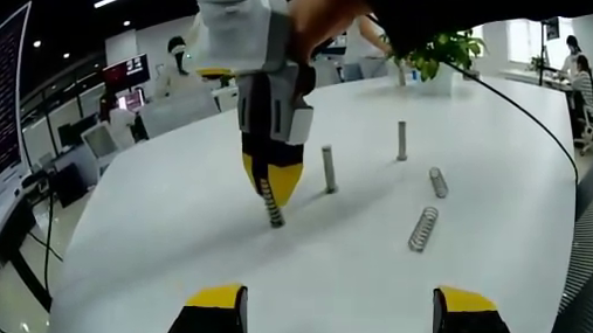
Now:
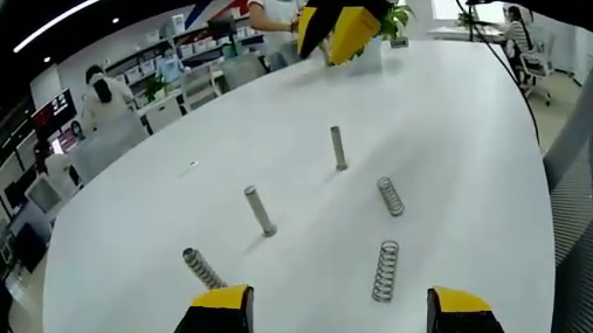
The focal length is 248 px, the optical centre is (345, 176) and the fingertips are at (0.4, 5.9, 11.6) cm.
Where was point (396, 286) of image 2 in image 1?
[429, 243]
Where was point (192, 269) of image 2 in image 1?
[264, 197]
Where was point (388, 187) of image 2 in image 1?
[438, 177]
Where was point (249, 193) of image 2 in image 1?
[325, 149]
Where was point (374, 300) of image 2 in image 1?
[409, 249]
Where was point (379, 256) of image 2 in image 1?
[419, 219]
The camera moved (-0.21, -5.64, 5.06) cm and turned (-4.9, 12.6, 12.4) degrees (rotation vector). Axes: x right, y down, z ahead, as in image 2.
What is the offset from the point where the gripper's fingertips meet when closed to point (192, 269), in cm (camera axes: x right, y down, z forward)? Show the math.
Same point in image 1: (264, 197)
Lens distortion: too large to triangulate
Depth by eye ≈ 16.0 cm
Right of the camera ≈ -12.2 cm
Down from the camera ≈ 7.4 cm
From the fingertips = (right, down, depth) - fingertips = (-12.2, 7.4, 16.0) - (0.4, 5.9, 11.6) = (-12.6, 1.5, 4.4) cm
Between the fingers? no
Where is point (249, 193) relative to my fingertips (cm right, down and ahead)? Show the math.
Same point in image 1: (325, 149)
Lens distortion: small
Corrected for the turn = (325, 149) rotated by (4.9, -12.6, -12.4) degrees = (260, 137)
Parallax in y = 137 - 193 = -56 px
Pixels from centre = 137 - 176 = -39 px
Depth = (focal length · move down - pixels from centre · move ahead) / parallax = (248 · (-5.64) - (-39) · 5.06) / (-56) = (-1398.72 - (-197.34)) / (-56) = -1201.38 / (-56) = 21.5 cm
Right of the camera ≈ -8.7 cm
Down from the camera ≈ 1.6 cm
From the fingertips = (right, down, depth) - fingertips = (-8.7, 1.6, 21.5) - (0.4, 5.9, 11.6) = (-9.1, -4.3, 9.9) cm
Between the fingers? no
